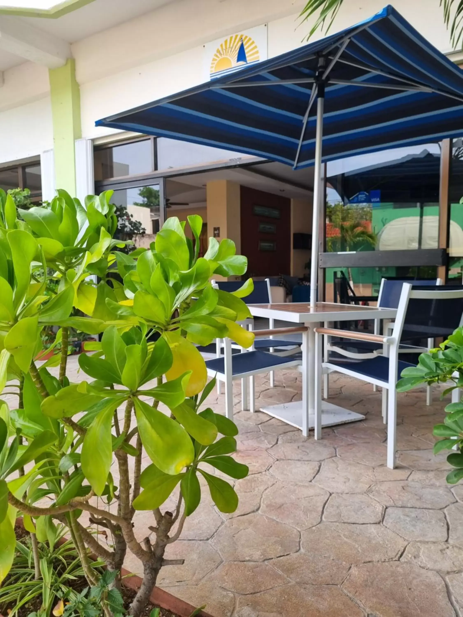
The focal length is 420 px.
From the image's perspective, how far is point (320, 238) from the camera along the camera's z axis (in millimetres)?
4188

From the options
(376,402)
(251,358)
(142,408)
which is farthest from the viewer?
(376,402)

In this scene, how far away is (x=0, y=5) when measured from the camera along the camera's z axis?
3.97 metres

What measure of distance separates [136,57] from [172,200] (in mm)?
5604

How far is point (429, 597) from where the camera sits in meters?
1.18

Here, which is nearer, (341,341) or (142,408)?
(142,408)

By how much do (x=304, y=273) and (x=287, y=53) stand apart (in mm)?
9295

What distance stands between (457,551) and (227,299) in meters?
1.31

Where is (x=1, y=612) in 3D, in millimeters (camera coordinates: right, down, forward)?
(-521, 690, 951)

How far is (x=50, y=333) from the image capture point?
2697 millimetres

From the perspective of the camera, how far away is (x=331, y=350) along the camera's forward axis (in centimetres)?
284

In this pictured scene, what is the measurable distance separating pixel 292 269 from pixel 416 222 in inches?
284

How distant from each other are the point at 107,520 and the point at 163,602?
27 cm

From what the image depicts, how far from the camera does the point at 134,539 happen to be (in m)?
0.78

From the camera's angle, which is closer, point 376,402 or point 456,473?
point 456,473

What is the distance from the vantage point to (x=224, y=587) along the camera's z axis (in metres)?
1.23

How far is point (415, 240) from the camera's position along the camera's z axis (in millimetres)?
3676

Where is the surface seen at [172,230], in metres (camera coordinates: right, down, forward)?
(-0.09, -0.12, 0.64)

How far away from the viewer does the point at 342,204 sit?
162 inches

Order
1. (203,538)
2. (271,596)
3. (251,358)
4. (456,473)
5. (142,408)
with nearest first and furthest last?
1. (142,408)
2. (456,473)
3. (271,596)
4. (203,538)
5. (251,358)

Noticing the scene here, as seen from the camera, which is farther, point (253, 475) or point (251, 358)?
point (251, 358)

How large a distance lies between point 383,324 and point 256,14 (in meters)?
3.05

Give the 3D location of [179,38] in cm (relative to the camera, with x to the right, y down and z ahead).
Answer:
(-54, -281, 437)
